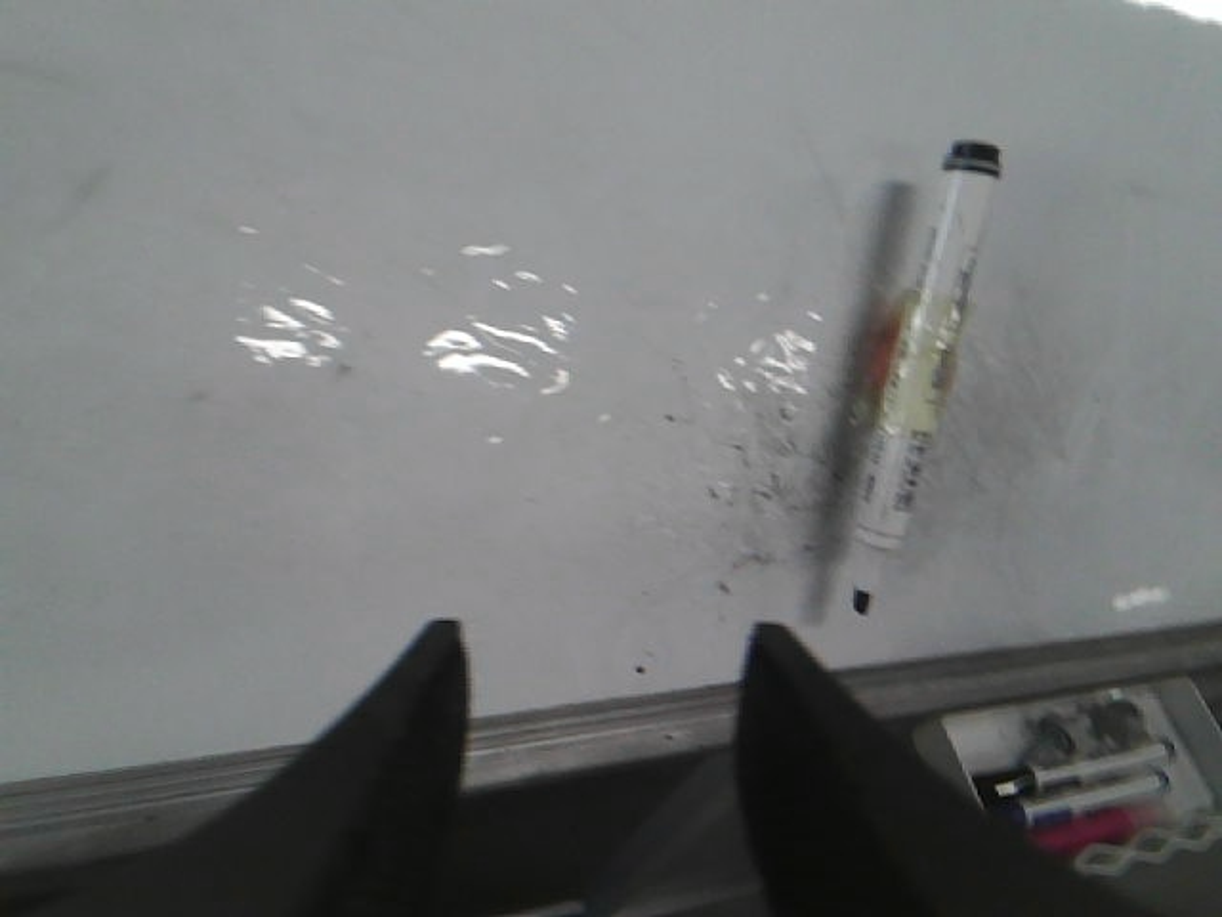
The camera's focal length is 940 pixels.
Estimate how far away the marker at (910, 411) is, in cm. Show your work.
True span ≈ 14.2 cm
Opposite edges: (865, 611), (972, 142)
Span in pixels = √((972 − 865)² + (611 − 142)²) = 481 px
Distance = focal length × true span / span in pixels = 940 × 14.2 / 481 = 27.8 cm
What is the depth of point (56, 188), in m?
0.19
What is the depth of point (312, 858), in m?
0.07
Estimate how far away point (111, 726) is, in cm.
21.1
